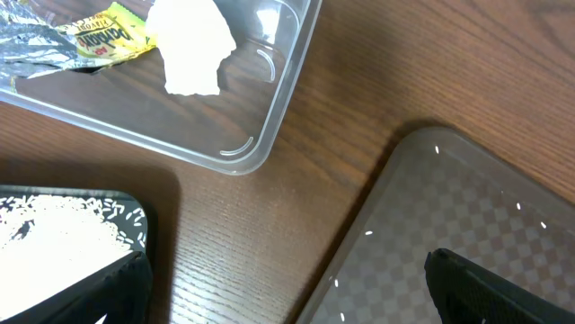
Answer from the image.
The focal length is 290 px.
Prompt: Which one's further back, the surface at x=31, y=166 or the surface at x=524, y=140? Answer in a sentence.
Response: The surface at x=524, y=140 is more distant.

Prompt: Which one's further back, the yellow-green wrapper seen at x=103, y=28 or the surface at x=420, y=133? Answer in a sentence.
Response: The surface at x=420, y=133 is more distant.

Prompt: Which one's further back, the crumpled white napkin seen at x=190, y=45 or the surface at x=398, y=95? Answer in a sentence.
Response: The surface at x=398, y=95 is more distant.

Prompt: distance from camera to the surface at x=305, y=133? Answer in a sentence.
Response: I'd say 26.4 centimetres.

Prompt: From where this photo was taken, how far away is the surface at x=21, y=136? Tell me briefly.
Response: 24.0 centimetres from the camera.

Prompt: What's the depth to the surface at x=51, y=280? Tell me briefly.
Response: 22.8 centimetres from the camera.

